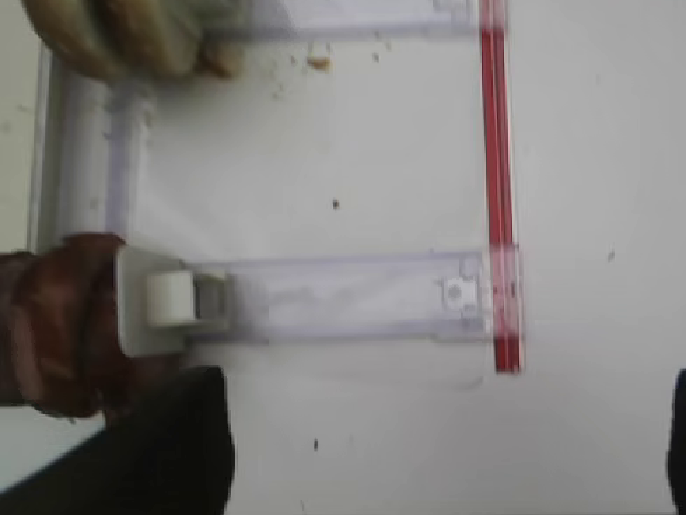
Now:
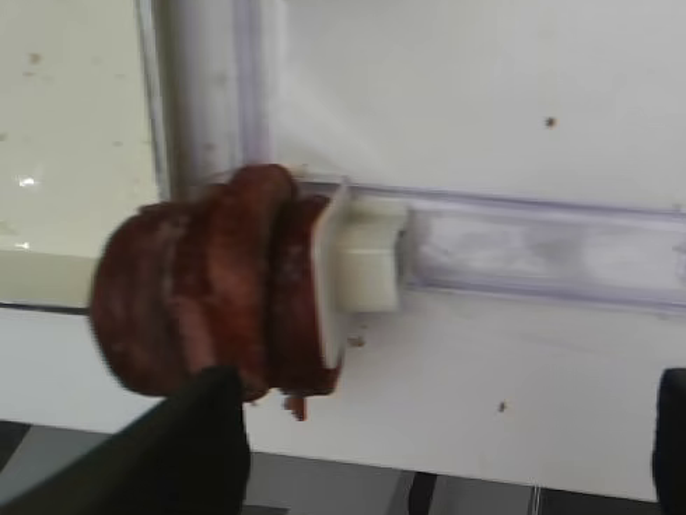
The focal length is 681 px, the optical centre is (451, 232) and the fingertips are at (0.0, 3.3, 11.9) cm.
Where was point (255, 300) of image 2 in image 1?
[72, 304]
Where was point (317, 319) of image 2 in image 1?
[116, 317]
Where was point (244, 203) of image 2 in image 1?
[75, 244]
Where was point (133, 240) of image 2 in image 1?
out of view
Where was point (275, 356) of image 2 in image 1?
[85, 352]
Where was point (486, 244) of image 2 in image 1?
[289, 298]
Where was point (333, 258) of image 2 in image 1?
[140, 285]
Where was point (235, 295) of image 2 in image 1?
[55, 297]
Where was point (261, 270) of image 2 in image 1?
[82, 289]
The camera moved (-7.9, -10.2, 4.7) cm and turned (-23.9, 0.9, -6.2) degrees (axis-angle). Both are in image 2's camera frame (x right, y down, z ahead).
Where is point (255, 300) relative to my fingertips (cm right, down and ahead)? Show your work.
In image 1: (72, 304)
Lens distortion: small
With the camera's turn undone = (72, 304) rotated by (23.9, -0.9, 6.2) degrees = (45, -34)
Shift in y = -34 − 300 = -334 px
Pixels from centre = -34 − 232 = -266 px
Depth = (focal length × move down − pixels from centre × move ahead) ÷ shift = (681 × (-10.2) − (-266) × 4.7) ÷ (-334) = (-6946.2 − (-1250.2)) ÷ (-334) = -5696 ÷ (-334) = 17.1 cm
Right of the camera = (x − centre x) × depth ÷ focal length = (255 − 451) × 17.1 ÷ 681 = -4.9 cm
Down from the camera = (y − centre y) × depth ÷ focal length = (300 − 232) × 17.1 ÷ 681 = 1.7 cm
Offset = (right, down, depth) − fingertips = (-4.9, 1.7, 17.1) − (0.0, 3.3, 11.9) = (-4.9, -1.6, 5.2) cm
Between the fingers? no
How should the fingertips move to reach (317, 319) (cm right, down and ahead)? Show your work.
In image 1: (116, 317)
Lens distortion: small
With the camera's turn undone = (116, 317) rotated by (23.9, -0.9, 6.2) degrees = (94, -14)
Shift in y = -14 − 319 = -333 px
Pixels from centre = -14 − 232 = -246 px
Depth = (focal length × move down − pixels from centre × move ahead) ÷ shift = (681 × (-10.2) − (-246) × 4.7) ÷ (-333) = (-6946.2 − (-1156.2)) ÷ (-333) = -5790 ÷ (-333) = 17.4 cm
Right of the camera = (x − centre x) × depth ÷ focal length = (317 − 451) × 17.4 ÷ 681 = -3.4 cm
Down from the camera = (y − centre y) × depth ÷ focal length = (319 − 232) × 17.4 ÷ 681 = 2.2 cm
Offset = (right, down, depth) − fingertips = (-3.4, 2.2, 17.4) − (0.0, 3.3, 11.9) = (-3.4, -1.1, 5.5) cm
Between the fingers? no
